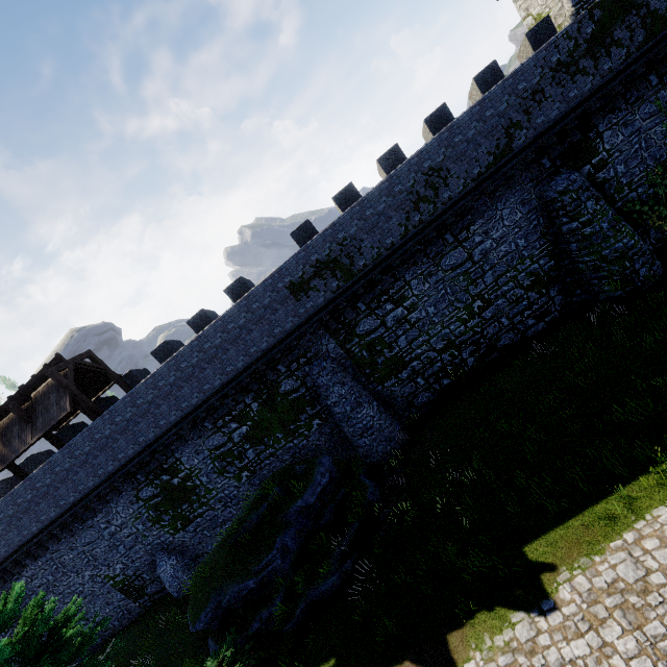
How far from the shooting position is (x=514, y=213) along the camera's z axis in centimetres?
1489

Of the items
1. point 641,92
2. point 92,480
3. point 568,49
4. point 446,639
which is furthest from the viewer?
point 92,480

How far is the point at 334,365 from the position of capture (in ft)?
53.2

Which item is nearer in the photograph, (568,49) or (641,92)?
(568,49)

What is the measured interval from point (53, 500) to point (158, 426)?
7.45m

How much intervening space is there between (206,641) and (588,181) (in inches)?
1017

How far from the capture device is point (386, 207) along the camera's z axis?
14.2 metres

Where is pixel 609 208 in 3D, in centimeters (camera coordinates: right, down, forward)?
(1148, -519, 1389)

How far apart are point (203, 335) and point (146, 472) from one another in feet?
28.6

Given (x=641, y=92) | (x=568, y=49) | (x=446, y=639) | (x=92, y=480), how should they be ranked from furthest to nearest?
(x=92, y=480) → (x=641, y=92) → (x=568, y=49) → (x=446, y=639)

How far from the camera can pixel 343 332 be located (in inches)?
636

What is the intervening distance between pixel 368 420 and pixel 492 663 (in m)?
9.09

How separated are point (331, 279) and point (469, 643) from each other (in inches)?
498

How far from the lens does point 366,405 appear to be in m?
16.0

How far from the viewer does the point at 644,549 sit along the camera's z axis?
7652 mm

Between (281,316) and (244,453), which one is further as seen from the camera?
(244,453)

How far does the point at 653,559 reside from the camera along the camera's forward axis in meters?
7.42

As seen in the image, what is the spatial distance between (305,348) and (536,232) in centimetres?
1188

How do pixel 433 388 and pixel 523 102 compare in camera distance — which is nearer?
pixel 523 102

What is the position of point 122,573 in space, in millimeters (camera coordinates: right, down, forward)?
(-12538, 14271, 19812)

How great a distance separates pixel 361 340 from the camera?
53.4 feet

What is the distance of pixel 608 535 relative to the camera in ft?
27.5

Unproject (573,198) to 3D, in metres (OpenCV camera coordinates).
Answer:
(10.03, -5.63, 13.92)
